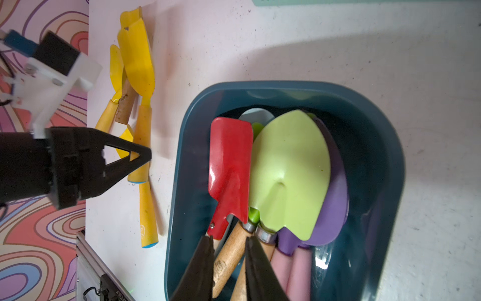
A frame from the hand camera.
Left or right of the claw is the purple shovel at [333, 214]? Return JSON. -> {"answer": "right"}
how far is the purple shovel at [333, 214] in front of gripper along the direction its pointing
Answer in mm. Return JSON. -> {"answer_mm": 34}
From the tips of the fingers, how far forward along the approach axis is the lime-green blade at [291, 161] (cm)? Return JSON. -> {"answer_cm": 5.7}
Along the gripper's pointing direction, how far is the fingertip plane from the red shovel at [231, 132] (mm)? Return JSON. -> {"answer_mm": 91}
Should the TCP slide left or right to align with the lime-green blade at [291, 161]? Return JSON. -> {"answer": "right"}
